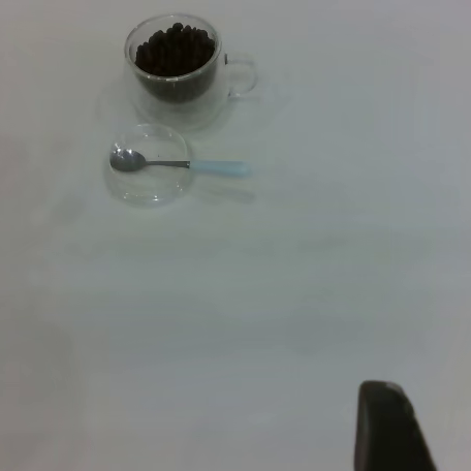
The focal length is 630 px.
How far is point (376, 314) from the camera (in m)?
0.493
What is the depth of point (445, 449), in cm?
44.0
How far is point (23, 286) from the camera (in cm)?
52.0
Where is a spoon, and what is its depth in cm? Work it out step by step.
Position in the image: (125, 160)
Opposite edges: (110, 158), (248, 175)
Size in pixels = √((248 - 110)² + (175 - 158)²) = 139 px
True size ≈ 12.9 cm
Distance from the camera = focal length · true size / size in pixels = 630 · 12.9 / 139 = 58.5 cm
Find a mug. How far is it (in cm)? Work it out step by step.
Position in the image: (183, 102)
Opposite edges: (144, 21), (217, 115)
Size in pixels = √((217 - 144)² + (115 - 21)²) = 119 px
True size ≈ 10.6 cm
Distance from the camera = focal length · true size / size in pixels = 630 · 10.6 / 119 = 56.1 cm
